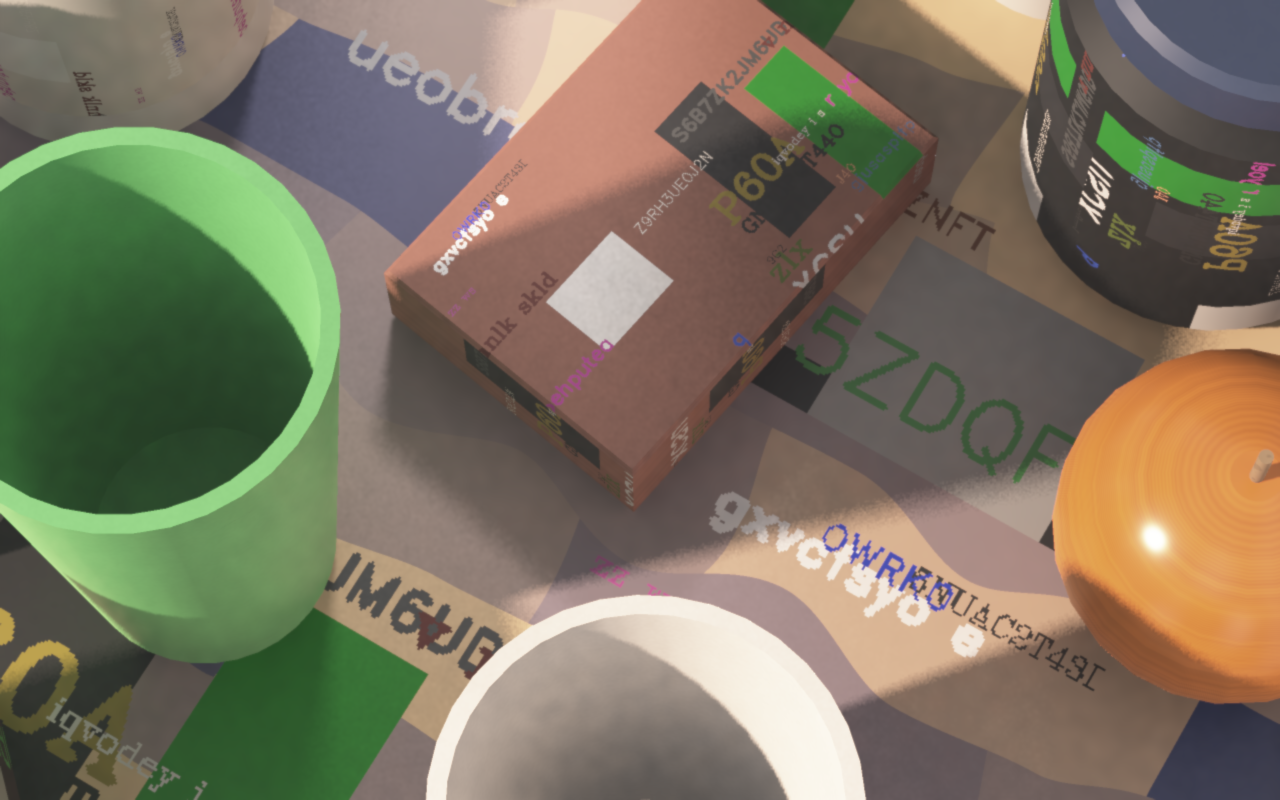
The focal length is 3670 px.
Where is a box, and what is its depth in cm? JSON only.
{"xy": [660, 232], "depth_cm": 65.9}
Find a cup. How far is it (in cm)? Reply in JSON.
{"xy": [169, 387], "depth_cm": 64.9}
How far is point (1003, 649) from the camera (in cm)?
65.6
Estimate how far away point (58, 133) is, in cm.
68.4
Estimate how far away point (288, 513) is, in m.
0.582
